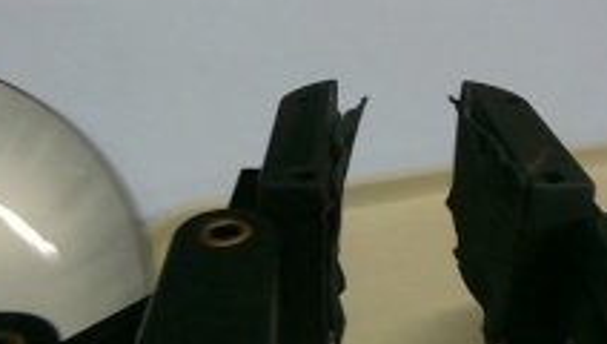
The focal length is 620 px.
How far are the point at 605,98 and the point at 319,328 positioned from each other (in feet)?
1.12

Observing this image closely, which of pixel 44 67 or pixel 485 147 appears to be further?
pixel 44 67

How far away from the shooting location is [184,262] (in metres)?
0.07

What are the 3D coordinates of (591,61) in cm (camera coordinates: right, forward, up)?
(18.4, 38.2, 7.0)

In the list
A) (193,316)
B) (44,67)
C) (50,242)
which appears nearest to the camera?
(193,316)

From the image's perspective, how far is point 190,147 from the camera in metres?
0.26

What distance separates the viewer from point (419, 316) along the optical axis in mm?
240

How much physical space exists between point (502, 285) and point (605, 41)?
38.0cm

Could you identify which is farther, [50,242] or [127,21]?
[127,21]

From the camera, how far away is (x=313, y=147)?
8.4 centimetres

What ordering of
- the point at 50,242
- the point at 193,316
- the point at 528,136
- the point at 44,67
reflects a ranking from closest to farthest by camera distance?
the point at 193,316 → the point at 528,136 → the point at 50,242 → the point at 44,67

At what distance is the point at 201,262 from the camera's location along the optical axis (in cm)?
6.7

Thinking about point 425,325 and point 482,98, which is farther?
point 425,325

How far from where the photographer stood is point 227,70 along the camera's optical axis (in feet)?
0.94

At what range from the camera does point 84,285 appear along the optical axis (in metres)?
0.20

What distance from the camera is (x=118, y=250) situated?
0.20 metres

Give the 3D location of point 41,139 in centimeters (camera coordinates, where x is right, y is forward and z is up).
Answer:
(-8.7, 21.1, 1.1)

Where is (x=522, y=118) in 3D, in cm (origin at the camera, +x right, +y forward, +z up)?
(3.2, 8.9, 0.8)

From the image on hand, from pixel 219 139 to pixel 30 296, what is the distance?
3.78 inches

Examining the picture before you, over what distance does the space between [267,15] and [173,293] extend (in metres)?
0.27

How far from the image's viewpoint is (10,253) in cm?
20.6

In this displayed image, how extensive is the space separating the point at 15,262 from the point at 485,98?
0.546ft

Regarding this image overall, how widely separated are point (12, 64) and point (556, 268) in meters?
0.24
